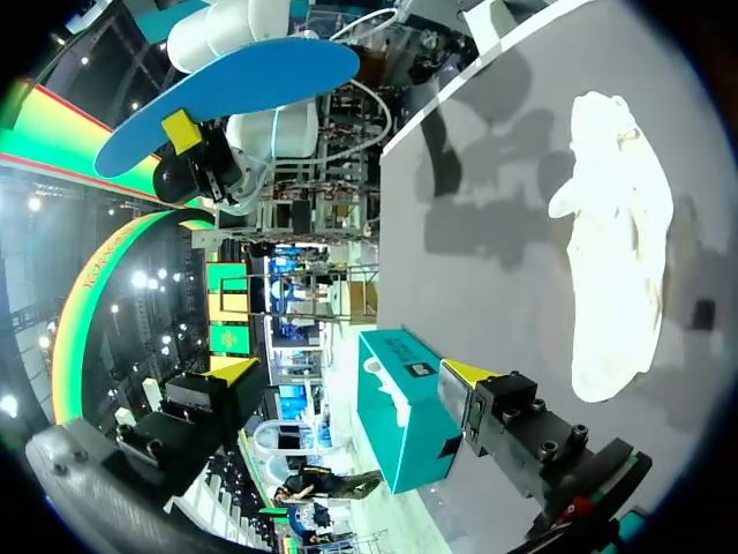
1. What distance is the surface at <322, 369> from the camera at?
It's about 257.9 in away.
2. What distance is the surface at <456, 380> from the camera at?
It's about 3.2 in away.
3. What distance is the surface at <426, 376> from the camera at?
It's about 17.3 in away.
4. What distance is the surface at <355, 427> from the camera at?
It's about 188.1 in away.
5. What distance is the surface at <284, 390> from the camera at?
It's about 246.7 in away.
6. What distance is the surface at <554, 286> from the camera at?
It's about 9.5 in away.
